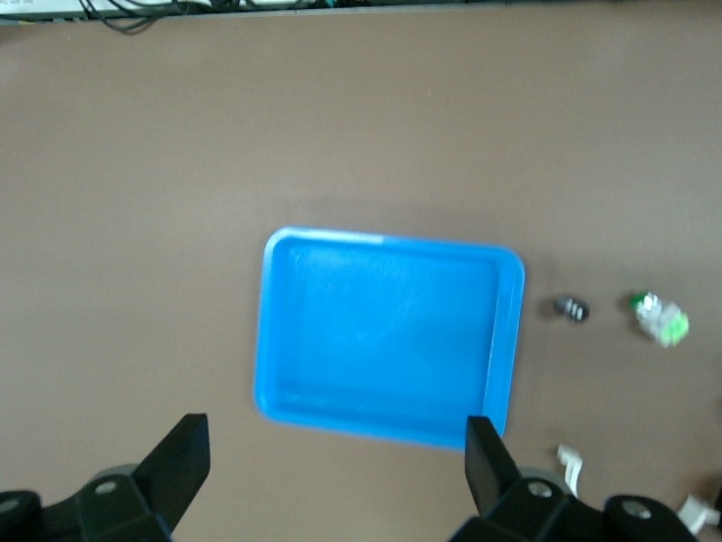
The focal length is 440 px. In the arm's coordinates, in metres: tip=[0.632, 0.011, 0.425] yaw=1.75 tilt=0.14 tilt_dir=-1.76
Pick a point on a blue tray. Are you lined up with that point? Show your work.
Blue tray: at (387, 333)
Going straight down, the gripper lands at: (398, 309)
Gap right in the image: about -0.016 m
Gap up in the image: about -0.033 m
Image right, in the arm's axes = (cos(yaw), sin(yaw)) = (cos(1.75), sin(1.75)) = (-0.178, 0.984)
Image up, in the arm's axes = (-sin(yaw), cos(yaw)) = (-0.984, -0.178)
Move = gap right * image right + gap up * image up = -0.016 * (-0.178, 0.984) + (-0.033) * (-0.984, -0.178) = (0.035, -0.010) m
Target = tip + move = (0.632, 0.011) + (0.035, -0.010) = (0.667, 0.001) m
Distance to move = sqrt(0.035^2 + (-0.010)^2) = 0.036 m
Lined up (within 0.02 m)? 0.036 >= 0.02, so no
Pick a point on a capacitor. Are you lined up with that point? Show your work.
Capacitor: at (575, 309)
Going straight down, the gripper lands at: (398, 309)
Gap right in the image: about 0.212 m
Gap up in the image: about 0.002 m
Image right, in the arm's axes = (cos(yaw), sin(yaw)) = (cos(1.75), sin(1.75)) = (-0.178, 0.984)
Image up, in the arm's axes = (-sin(yaw), cos(yaw)) = (-0.984, -0.178)
Move = gap right * image right + gap up * image up = 0.212 * (-0.178, 0.984) + 0.002 * (-0.984, -0.178) = (-0.040, 0.208) m
Target = tip + move = (0.632, 0.011) + (-0.040, 0.208) = (0.592, 0.219) m
Distance to move = sqrt((-0.040)^2 + 0.208^2) = 0.212 m
Lined up (within 0.02 m)? 0.212 >= 0.02, so no
